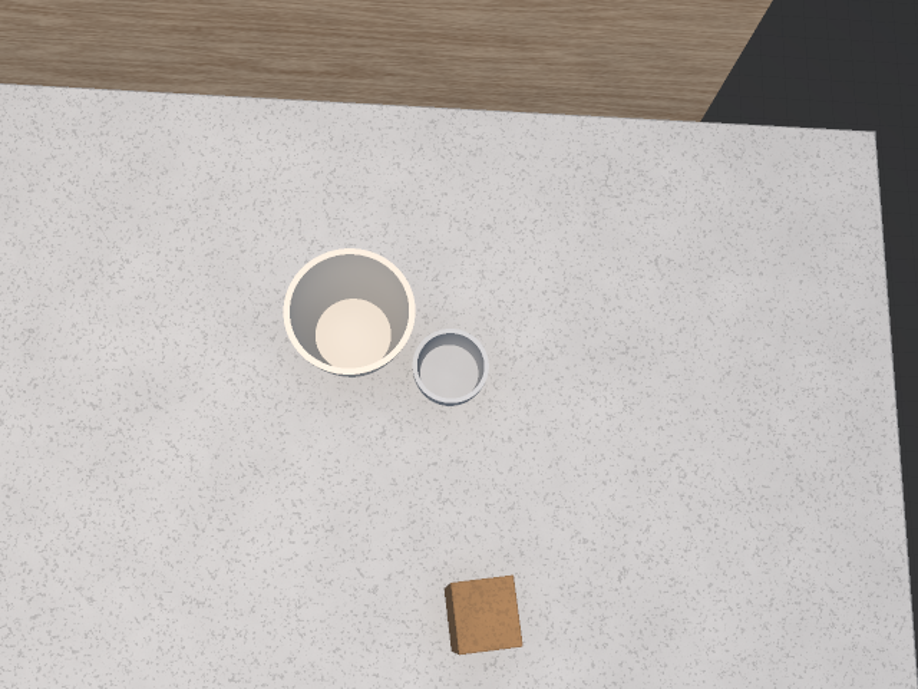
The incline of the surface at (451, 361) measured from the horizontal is 0 deg.
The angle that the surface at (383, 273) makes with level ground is 79 deg.
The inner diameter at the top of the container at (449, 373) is 0.050 meters.
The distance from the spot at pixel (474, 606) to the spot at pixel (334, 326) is 0.255 meters.
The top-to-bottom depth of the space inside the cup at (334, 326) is 0.065 meters.
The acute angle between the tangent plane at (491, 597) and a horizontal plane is 0 deg.
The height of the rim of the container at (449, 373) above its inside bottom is 0.024 meters.
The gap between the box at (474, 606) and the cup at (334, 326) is 0.156 meters.
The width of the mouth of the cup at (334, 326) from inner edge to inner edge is 0.085 meters.
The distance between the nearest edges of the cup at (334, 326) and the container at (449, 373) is 0.012 meters.
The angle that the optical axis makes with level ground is 75 deg.
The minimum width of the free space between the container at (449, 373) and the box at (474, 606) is 0.131 meters.
